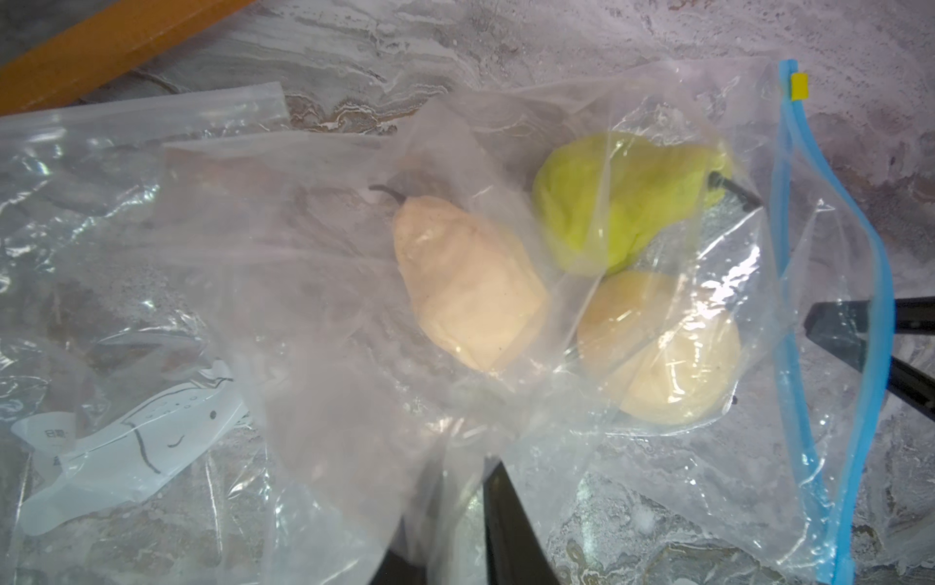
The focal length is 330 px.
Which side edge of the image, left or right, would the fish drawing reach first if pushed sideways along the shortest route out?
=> left
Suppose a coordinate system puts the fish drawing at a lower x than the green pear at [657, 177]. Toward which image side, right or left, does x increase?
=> right
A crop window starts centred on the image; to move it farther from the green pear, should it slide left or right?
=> left
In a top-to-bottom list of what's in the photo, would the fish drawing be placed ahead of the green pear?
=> no
